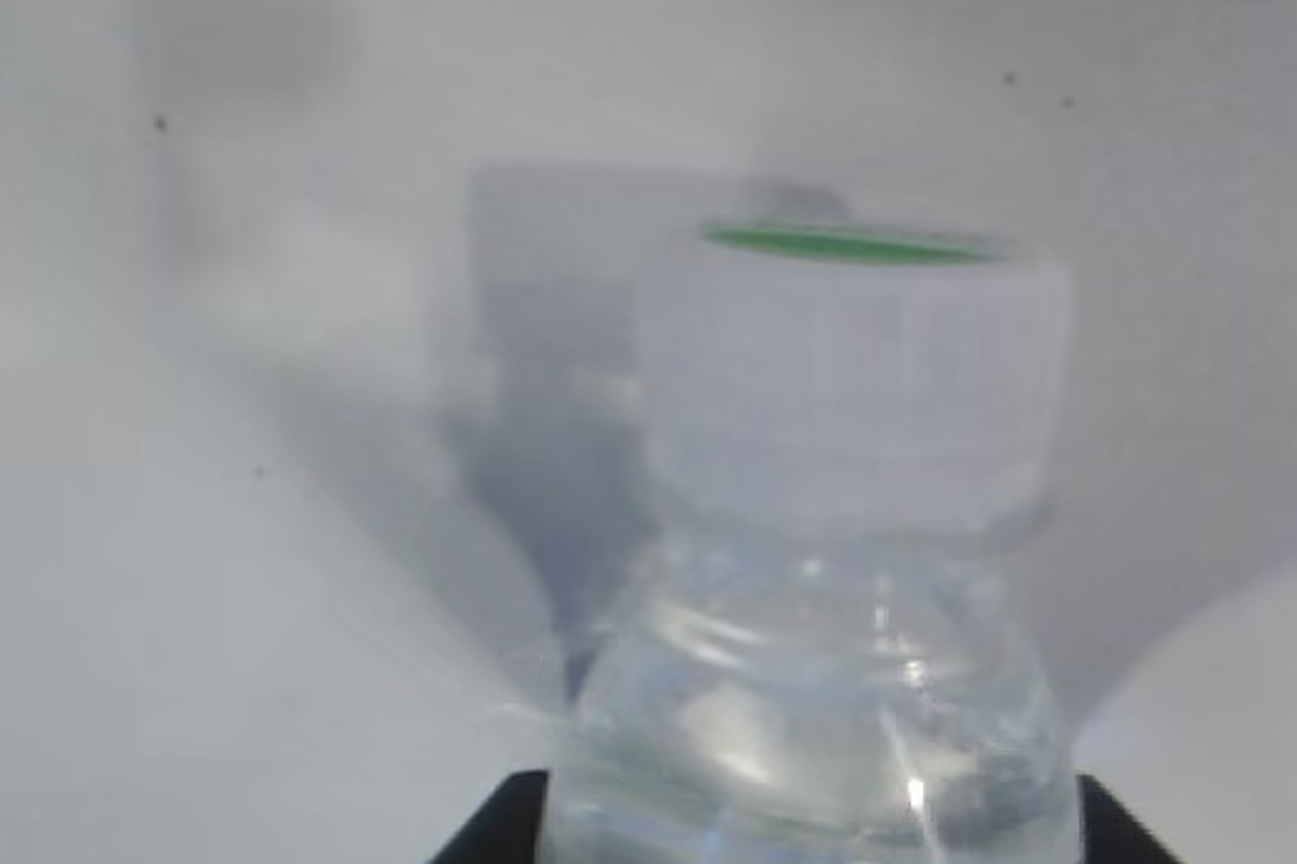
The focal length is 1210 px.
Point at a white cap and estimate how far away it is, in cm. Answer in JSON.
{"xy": [852, 384], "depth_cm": 12.0}
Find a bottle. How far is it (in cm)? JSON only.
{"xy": [823, 664], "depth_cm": 12.8}
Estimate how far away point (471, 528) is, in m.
0.134
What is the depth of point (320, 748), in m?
0.146
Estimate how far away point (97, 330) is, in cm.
12.9
